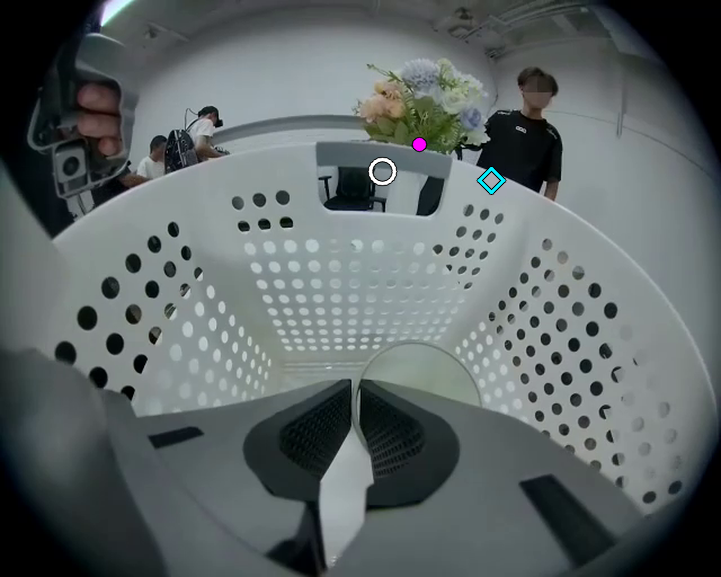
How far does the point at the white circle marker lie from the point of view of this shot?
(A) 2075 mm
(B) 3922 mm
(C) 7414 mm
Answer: A
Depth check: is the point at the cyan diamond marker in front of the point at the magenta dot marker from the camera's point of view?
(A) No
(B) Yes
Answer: B
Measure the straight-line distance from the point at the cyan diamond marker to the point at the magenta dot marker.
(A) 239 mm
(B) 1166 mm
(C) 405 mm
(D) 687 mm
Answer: A
